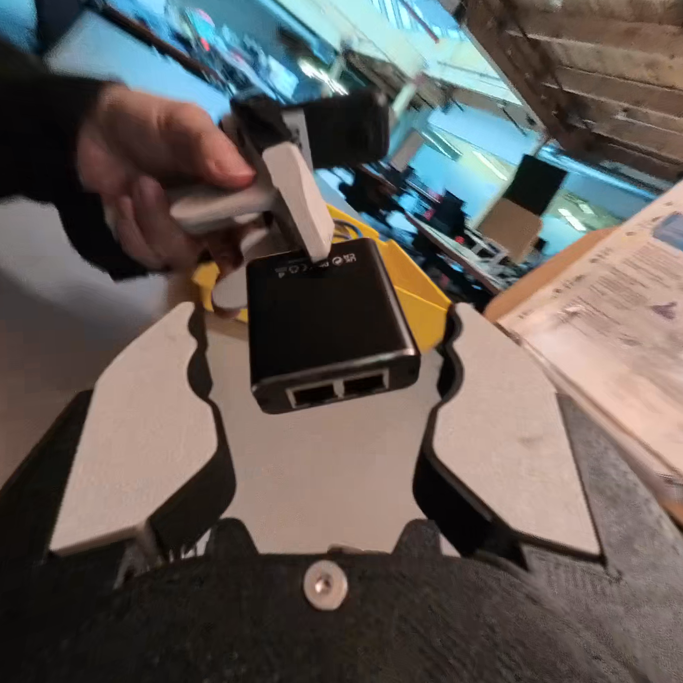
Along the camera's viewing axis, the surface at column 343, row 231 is 46.1 cm out.
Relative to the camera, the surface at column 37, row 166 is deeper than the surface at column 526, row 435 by 11.7 cm.
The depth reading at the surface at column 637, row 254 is 49.1 cm.
